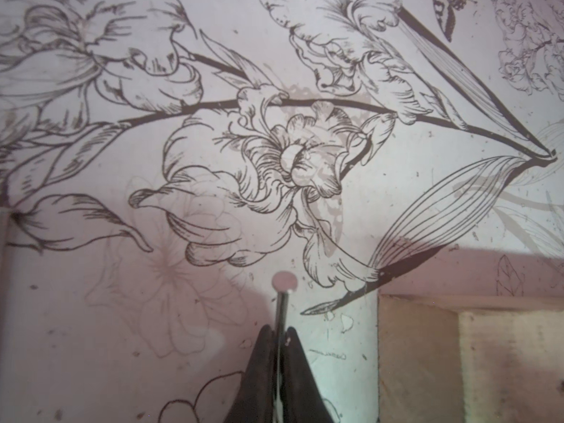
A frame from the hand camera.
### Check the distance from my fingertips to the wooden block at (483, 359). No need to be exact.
7 centimeters

